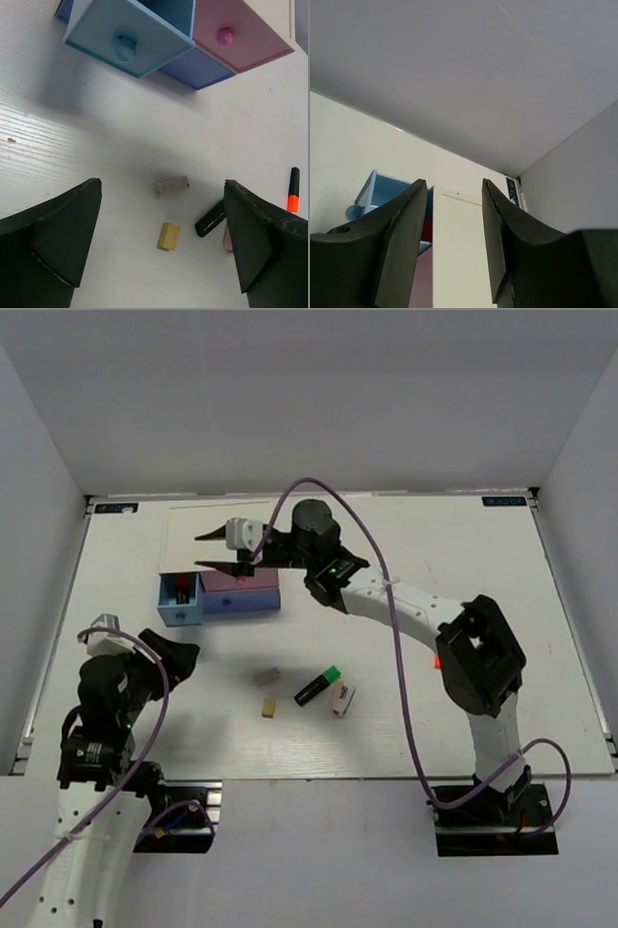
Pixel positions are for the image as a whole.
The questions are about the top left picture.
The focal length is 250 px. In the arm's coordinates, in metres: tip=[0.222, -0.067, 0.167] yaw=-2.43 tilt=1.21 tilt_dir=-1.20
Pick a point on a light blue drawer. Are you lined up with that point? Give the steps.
Light blue drawer: at (124, 38)
Where the gripper would land, going straight down: (67, 193)
Gap right in the image ≈ -0.011 m (as if seen from straight overhead; perspective puts the point's pixel right of the landing spot)
Gap up in the image ≈ 0.108 m
Image right, in the arm's axes = (cos(yaw), sin(yaw)) = (cos(-2.43), sin(-2.43)) = (-0.757, -0.653)
Image up, in the arm's axes = (-sin(yaw), cos(yaw)) = (0.653, -0.757)
Move = gap right × image right + gap up × image up = -0.011 × (-0.757, -0.653) + 0.108 × (0.653, -0.757) = (0.079, -0.075) m
Goal = tip + move = (0.222, -0.067) + (0.079, -0.075) = (0.301, -0.142) m
Distance to move = √(0.079² + (-0.075)²) = 0.109 m
Lined up (within 0.02 m)? 0.109 ≥ 0.02, so no
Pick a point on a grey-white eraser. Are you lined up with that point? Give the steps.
Grey-white eraser: at (171, 186)
Where the gripper would land, going straight down: (67, 193)
Gap right in the image ≈ 0.136 m
Gap up in the image ≈ 0.014 m
Image right, in the arm's axes = (cos(yaw), sin(yaw)) = (cos(-2.43), sin(-2.43)) = (-0.757, -0.653)
Image up, in the arm's axes = (-sin(yaw), cos(yaw)) = (0.653, -0.757)
Move = gap right × image right + gap up × image up = 0.136 × (-0.757, -0.653) + 0.014 × (0.653, -0.757) = (-0.094, -0.099) m
Goal = tip + move = (0.222, -0.067) + (-0.094, -0.099) = (0.128, -0.166) m
Distance to move = √((-0.094)² + (-0.099)²) = 0.137 m
Lined up (within 0.02 m)? 0.137 ≥ 0.02, so no
